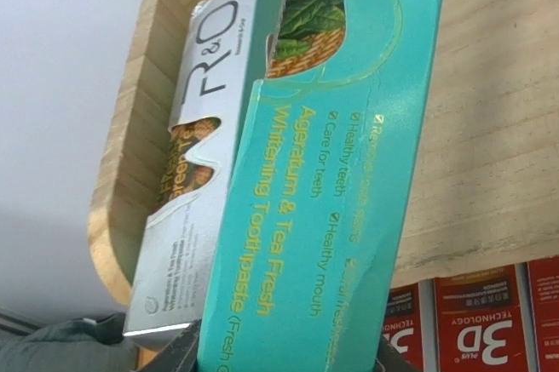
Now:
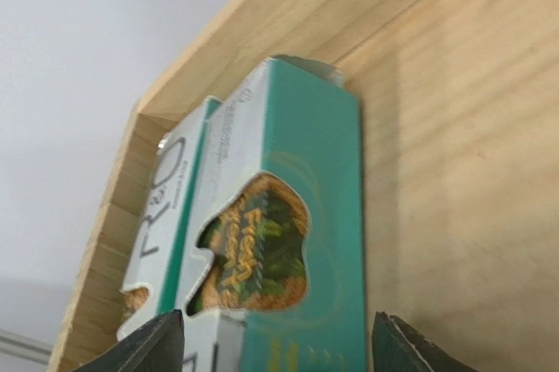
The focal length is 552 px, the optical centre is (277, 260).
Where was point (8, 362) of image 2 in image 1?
out of view
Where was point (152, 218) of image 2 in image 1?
[208, 64]
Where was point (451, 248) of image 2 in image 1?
[495, 86]
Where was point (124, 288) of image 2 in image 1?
[178, 123]
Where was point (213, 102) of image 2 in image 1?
out of view
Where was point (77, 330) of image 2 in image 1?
[128, 159]
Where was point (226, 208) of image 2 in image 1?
hidden
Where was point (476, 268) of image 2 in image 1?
[520, 96]
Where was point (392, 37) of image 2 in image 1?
out of view
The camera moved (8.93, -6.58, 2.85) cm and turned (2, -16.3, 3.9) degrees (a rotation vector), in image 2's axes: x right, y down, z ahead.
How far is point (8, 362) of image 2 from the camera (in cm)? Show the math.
Same point in image 1: out of view, so can't triangulate
Depth: about 94.4 cm
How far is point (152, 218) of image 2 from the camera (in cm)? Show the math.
Same point in image 1: (208, 64)
Lens distortion: small
With the camera's turn undone = (208, 64) rotated by (-2, 16.3, -3.9) degrees = (353, 85)
Disparity in x = 353 - 152 = 201 px
Pixels from centre = 353 - 277 = 76 px
Depth = (focal length * move right - pixels from centre * move ahead) / disparity = (552 * 8.93 - 76 * 2.85) / 201 = (4929.36 - 216.6) / 201 = 4712.76 / 201 = 23.4 cm
